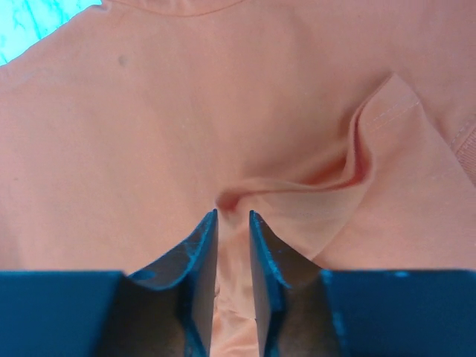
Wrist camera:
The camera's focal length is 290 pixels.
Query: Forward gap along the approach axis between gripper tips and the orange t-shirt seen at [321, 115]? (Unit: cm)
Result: About 5.6 cm, forward only.
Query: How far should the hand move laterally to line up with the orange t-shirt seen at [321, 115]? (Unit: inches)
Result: Maybe 2.0 in right.
